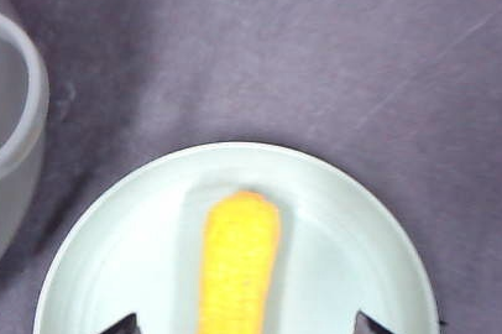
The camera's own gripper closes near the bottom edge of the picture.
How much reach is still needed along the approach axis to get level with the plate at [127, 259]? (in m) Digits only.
0.160
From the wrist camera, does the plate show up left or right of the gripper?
left
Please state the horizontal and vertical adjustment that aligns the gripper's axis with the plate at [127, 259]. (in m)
left 0.065, down 0.057
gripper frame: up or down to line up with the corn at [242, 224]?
down
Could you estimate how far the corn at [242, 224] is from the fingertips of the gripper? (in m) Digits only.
0.143
